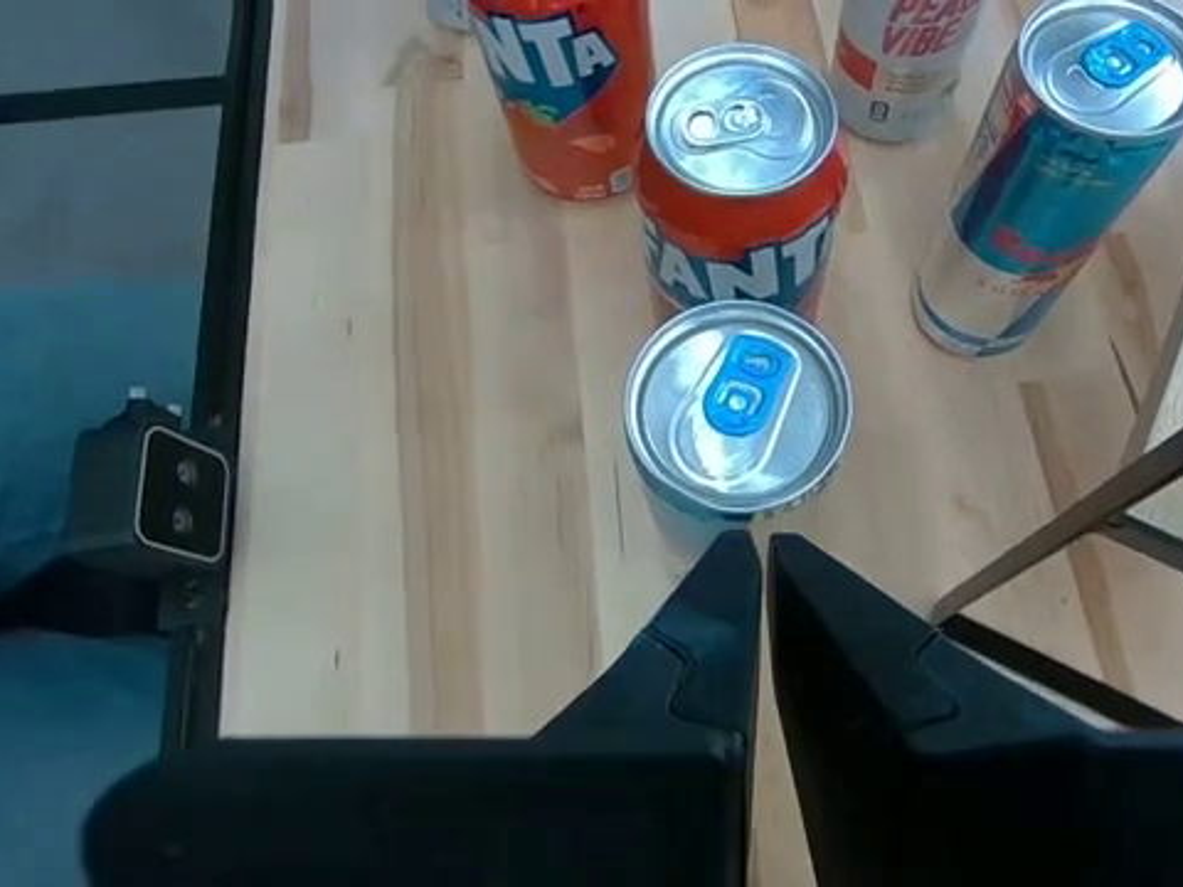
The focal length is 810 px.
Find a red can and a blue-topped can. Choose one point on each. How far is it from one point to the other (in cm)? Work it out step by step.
Red can: pixel (740, 156), depth ≈ 22.1 cm
Blue-topped can: pixel (1102, 89), depth ≈ 21.2 cm
Difference across the image ≈ 9.8 cm
Depth difference = 22.1 − 21.2 = 0.9 cm
Distance = √(difference across the image² + depth difference²) = √(9.8² + 0.9²) = 9.8 cm
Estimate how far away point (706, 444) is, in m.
0.180
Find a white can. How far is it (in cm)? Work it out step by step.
Pixel: (883, 60)
Edges: (836, 51), (956, 76)
Apparent size = √((956 − 836)² + (76 − 51)²) = 123 px
Real size ≈ 5.2 cm
Depth = focal length × real size / apparent size = 810 × 5.2 / 123 = 34.2 cm
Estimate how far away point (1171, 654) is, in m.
0.287
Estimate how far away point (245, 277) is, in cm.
35.3
